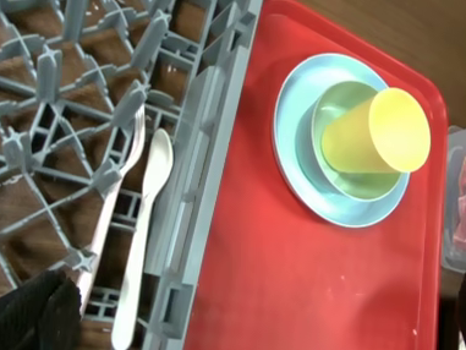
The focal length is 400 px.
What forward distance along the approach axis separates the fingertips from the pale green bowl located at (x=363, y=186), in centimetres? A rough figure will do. 27 centimetres.
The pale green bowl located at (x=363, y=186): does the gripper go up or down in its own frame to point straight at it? Down.
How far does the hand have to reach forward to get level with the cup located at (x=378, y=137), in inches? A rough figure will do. 9 inches.
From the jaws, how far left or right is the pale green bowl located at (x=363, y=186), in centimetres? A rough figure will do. 10 centimetres right.
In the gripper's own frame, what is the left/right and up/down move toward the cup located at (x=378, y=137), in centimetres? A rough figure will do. 9 centimetres right / 7 centimetres down.
